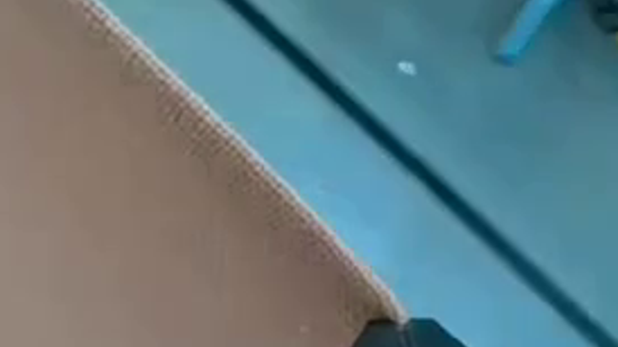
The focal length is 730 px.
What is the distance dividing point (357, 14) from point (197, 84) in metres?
0.626

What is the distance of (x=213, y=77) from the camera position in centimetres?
164.9

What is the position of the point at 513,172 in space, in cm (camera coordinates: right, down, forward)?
(57.0, -0.1, 203.0)

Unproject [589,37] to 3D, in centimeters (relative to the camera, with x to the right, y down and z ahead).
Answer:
(104.2, -50.1, 272.2)

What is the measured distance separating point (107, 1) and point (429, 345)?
163.3cm

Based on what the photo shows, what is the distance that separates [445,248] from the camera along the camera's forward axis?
1723 millimetres

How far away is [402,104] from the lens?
193.6cm

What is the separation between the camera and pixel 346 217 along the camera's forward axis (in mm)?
1617

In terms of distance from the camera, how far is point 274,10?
188.2 cm

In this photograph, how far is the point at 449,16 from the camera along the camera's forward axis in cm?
228.6

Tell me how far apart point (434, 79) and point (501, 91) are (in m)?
0.277

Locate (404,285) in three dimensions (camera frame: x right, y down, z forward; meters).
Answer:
(0.212, 0.248, 1.597)

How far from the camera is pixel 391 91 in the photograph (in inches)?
76.72

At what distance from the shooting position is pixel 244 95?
1.666 m

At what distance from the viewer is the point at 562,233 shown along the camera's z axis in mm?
2001

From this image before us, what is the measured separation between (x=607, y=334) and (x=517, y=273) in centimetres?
31.3
